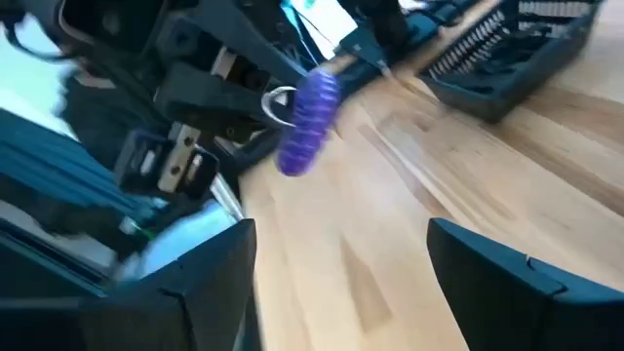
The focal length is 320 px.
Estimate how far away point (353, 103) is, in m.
0.52
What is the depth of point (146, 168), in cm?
17.7
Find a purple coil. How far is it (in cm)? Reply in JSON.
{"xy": [317, 97], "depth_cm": 12.0}
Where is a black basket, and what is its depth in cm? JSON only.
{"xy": [478, 44], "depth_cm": 38.9}
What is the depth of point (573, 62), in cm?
33.3
